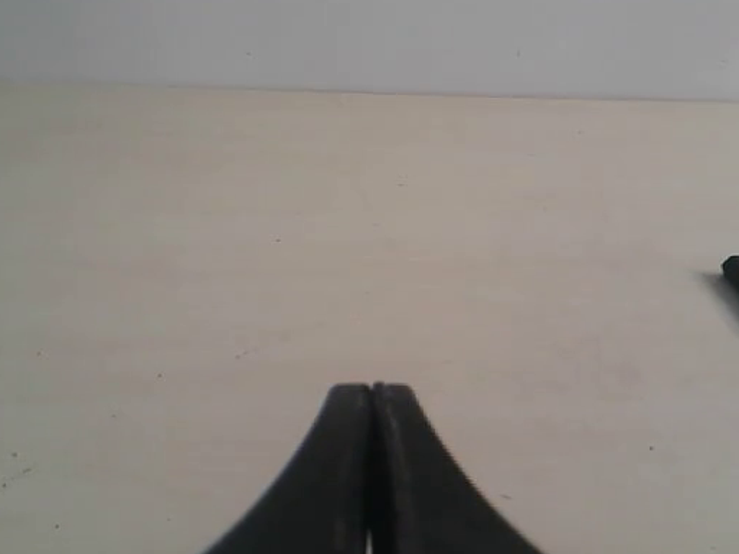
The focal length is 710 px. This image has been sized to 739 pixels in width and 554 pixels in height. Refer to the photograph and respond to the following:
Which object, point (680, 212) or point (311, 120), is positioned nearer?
point (680, 212)

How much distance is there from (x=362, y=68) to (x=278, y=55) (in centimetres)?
7.8

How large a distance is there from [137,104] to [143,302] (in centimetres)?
27.4

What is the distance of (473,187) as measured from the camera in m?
0.536

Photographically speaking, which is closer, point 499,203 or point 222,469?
point 222,469

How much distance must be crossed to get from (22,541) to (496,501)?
194 mm

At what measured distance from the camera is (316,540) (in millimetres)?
73

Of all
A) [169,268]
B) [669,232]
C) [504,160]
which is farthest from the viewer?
[504,160]

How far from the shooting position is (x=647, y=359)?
1.300 ft

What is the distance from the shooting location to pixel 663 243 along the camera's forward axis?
0.492 metres

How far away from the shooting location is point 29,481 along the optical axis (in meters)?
0.309

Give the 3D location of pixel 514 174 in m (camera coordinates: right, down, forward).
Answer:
(0.115, -0.081, 0.557)

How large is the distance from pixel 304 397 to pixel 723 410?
0.700 ft

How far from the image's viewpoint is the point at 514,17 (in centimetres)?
63.6

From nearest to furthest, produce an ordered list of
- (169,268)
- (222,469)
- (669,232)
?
(222,469)
(169,268)
(669,232)

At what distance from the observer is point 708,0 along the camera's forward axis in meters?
0.642

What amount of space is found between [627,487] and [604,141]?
371 millimetres

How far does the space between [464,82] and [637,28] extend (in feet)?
0.540

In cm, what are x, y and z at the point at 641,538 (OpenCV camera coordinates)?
(11.5, 11.0, 30.7)

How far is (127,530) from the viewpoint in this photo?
29.4 cm

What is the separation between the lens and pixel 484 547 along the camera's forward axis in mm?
73

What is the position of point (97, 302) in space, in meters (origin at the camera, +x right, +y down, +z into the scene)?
(-0.153, 0.014, 0.402)

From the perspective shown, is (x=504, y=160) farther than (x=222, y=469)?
Yes
